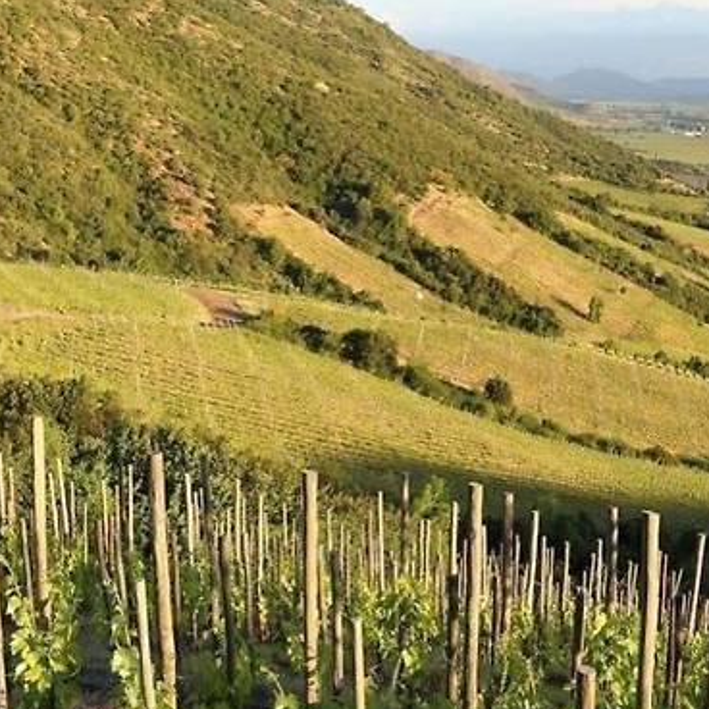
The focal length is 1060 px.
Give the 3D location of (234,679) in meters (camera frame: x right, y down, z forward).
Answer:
(-1.16, 3.14, 10.04)

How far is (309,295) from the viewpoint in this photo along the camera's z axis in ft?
219

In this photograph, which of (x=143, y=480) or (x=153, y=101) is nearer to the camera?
(x=143, y=480)

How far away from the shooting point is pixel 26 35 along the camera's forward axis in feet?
256

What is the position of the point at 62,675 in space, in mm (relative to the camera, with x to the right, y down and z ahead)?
(-2426, 2662, 8607)

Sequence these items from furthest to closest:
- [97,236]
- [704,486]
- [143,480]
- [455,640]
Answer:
[97,236], [704,486], [143,480], [455,640]

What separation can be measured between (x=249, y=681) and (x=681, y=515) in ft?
98.6

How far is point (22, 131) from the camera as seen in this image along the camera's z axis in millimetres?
67747

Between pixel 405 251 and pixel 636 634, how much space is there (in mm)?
66601

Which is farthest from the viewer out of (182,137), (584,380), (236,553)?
(182,137)

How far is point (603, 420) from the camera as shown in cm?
4834

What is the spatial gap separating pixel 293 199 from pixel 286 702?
74.1 m

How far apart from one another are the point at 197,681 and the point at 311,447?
26787 mm

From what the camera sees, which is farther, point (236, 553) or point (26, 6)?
point (26, 6)

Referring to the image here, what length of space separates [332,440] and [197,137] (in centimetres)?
4565

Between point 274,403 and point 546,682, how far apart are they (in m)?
27.8

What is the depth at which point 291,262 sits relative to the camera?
69822mm

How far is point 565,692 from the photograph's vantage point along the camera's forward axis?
11503mm

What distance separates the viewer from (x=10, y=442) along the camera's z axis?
1206 inches

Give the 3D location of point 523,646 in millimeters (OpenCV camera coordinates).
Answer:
(2484, 4295, 15378)

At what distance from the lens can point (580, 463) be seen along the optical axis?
4192 centimetres

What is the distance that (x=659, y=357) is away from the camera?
6606 centimetres

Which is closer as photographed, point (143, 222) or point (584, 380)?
point (584, 380)
